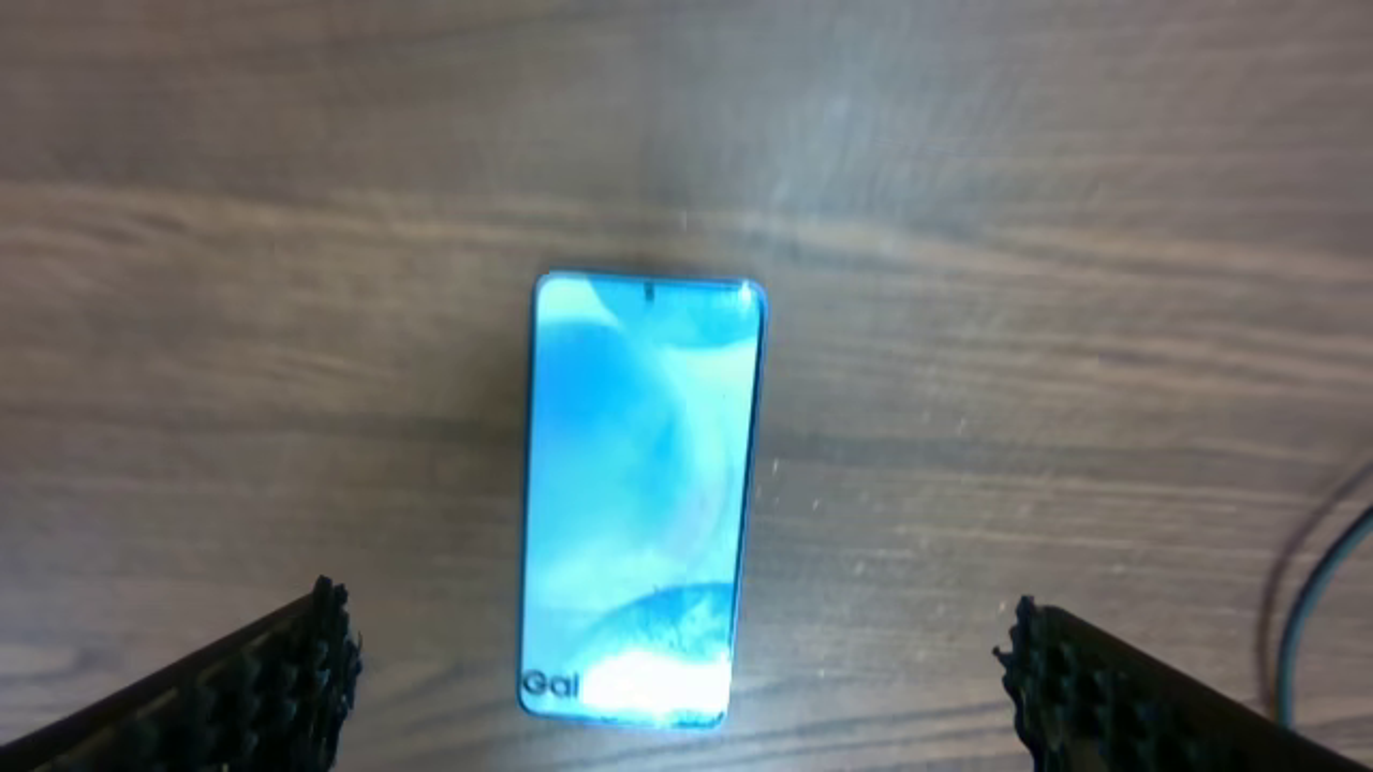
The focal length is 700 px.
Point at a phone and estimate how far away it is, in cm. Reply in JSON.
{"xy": [646, 361], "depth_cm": 22.3}
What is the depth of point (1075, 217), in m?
0.226
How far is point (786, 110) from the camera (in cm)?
22.0
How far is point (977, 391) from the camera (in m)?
0.235
